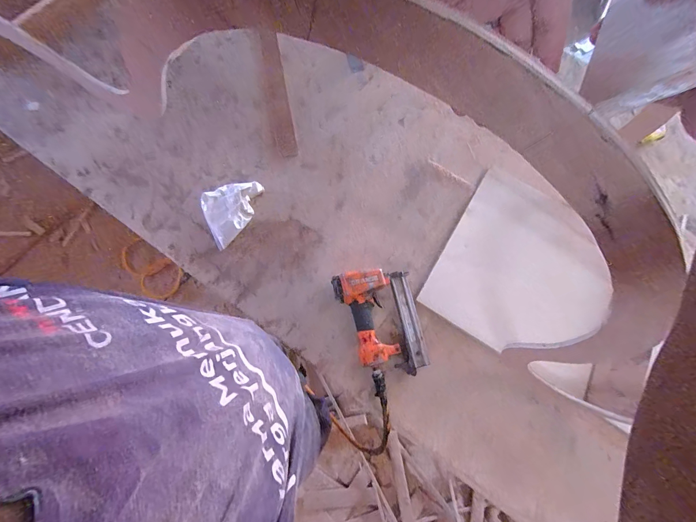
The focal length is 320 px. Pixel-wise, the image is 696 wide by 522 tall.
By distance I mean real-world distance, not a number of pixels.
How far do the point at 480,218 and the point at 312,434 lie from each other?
0.609 metres

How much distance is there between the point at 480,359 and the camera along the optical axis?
26.68 inches

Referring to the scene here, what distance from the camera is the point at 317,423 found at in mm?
622

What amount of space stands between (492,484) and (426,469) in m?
0.768

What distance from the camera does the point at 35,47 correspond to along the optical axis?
508mm

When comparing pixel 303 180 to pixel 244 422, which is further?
pixel 303 180

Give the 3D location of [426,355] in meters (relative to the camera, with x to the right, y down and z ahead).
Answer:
(0.163, 0.196, 0.678)

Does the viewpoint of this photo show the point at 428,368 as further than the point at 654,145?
Yes

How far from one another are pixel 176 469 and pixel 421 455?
1.372 meters

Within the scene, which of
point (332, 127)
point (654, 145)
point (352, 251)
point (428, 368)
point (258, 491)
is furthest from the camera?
point (332, 127)

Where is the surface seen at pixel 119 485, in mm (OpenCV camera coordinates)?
(-107, 104, 151)

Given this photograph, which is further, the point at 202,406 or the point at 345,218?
the point at 345,218

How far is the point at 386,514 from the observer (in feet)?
4.087

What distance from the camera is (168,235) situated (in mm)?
719

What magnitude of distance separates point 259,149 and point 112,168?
347mm

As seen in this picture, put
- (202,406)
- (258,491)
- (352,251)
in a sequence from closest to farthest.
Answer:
(258,491) → (202,406) → (352,251)

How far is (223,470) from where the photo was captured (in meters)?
0.200

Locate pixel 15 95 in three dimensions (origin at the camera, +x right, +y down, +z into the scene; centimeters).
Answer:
(-83.0, -41.4, 78.2)

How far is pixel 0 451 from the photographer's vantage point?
0.435 ft

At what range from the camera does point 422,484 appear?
4.202ft

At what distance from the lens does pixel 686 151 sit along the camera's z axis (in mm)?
175

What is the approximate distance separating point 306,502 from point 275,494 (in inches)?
50.27

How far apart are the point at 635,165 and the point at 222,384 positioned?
1.075ft
